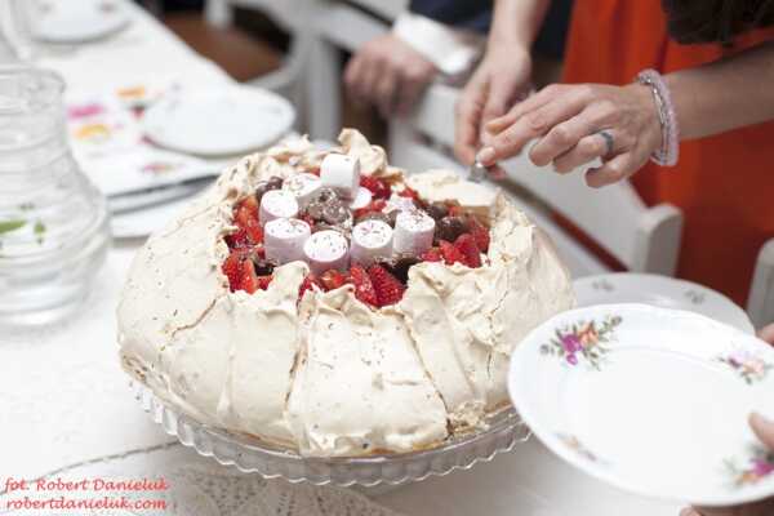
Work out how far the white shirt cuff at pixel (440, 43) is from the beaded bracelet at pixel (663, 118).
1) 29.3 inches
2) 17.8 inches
2
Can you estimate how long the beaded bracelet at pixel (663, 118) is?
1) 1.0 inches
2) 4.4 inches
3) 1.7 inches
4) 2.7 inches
4
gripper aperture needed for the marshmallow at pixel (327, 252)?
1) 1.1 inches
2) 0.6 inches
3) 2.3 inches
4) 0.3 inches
1
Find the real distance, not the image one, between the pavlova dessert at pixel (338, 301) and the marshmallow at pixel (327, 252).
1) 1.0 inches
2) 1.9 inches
2
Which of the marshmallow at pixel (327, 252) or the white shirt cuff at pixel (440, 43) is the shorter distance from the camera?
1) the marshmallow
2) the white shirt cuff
1
